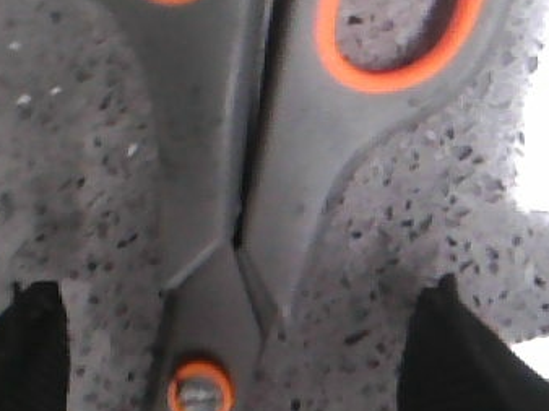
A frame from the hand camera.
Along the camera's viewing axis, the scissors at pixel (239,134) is 0.122m out.
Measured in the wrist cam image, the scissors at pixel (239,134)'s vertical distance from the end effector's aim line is 0.026m up.
